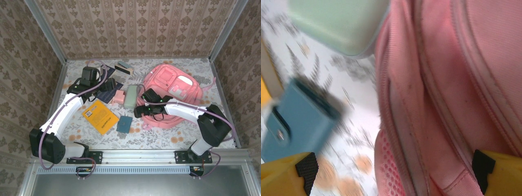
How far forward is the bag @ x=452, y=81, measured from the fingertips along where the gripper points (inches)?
0.7 inches
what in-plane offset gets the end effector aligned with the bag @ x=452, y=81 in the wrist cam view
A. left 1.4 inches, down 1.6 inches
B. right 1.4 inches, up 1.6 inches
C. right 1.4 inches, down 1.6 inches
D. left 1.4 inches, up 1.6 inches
B. right 1.4 inches, up 1.6 inches
